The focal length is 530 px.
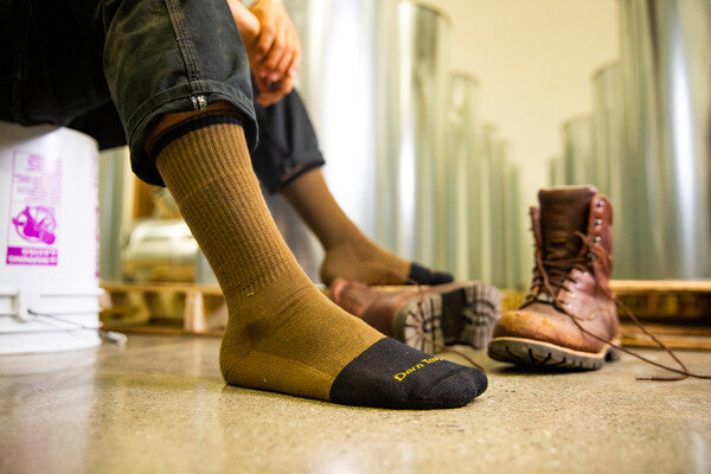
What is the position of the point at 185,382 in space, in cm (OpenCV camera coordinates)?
(-18, 16, 57)

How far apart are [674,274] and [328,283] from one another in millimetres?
793

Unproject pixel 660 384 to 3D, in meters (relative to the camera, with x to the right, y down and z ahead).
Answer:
(0.33, 0.16, 0.58)

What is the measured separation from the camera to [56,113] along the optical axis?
2.27 feet

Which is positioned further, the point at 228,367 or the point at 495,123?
the point at 495,123

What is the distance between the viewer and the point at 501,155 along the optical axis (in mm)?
3414

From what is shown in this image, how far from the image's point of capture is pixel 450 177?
206cm

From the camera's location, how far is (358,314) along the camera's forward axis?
2.59 ft

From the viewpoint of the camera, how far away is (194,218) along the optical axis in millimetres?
478

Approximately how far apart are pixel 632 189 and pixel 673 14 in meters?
0.41

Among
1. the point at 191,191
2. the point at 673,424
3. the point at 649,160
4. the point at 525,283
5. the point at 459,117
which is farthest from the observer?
the point at 525,283

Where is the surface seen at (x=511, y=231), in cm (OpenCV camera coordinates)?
(101, -3, 348)

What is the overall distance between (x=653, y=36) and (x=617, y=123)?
0.34m

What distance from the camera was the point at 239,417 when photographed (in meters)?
0.41

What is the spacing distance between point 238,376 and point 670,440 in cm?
36

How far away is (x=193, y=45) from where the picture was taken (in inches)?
17.6

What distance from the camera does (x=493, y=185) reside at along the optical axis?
10.5ft

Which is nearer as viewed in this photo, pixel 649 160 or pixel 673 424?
pixel 673 424

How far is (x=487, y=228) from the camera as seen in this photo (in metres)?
2.93

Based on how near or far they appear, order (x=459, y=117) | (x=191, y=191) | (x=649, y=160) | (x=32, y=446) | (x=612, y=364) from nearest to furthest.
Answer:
1. (x=32, y=446)
2. (x=191, y=191)
3. (x=612, y=364)
4. (x=649, y=160)
5. (x=459, y=117)

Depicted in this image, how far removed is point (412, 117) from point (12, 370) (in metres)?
1.07

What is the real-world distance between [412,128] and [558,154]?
208 centimetres

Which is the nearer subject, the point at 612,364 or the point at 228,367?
the point at 228,367
